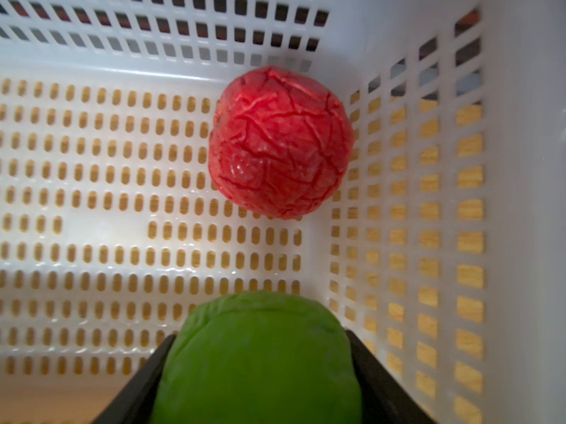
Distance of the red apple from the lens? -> 9.2 cm
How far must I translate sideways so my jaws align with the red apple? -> 1.0 cm right
